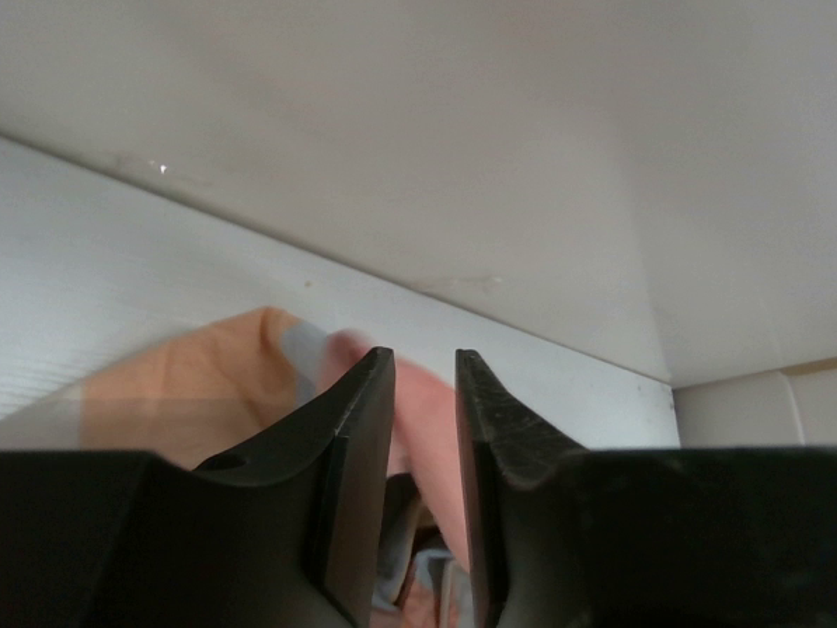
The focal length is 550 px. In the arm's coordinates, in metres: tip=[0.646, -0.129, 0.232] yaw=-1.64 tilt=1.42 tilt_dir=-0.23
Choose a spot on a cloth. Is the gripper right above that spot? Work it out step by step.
Cloth: at (201, 393)
Spot straight below the gripper: (138, 456)
Error right in the picture ≈ 0.024 m
Error up in the picture ≈ 0.037 m
Picture right, in the arm's axes = (cos(yaw), sin(yaw)) = (cos(-1.64), sin(-1.64)) = (-0.069, -0.998)
Picture up, in the arm's axes = (-sin(yaw), cos(yaw)) = (0.998, -0.069)
Move = error right * picture right + error up * picture up = 0.024 * (-0.069, -0.998) + 0.037 * (0.998, -0.069) = (0.035, -0.027) m
Goal = tip + move = (0.646, -0.129) + (0.035, -0.027) = (0.681, -0.156) m
Length of the move = sqrt(0.035^2 + (-0.027)^2) = 0.044 m
Lined up (within 0.02 m)? 0.044 >= 0.02, so no
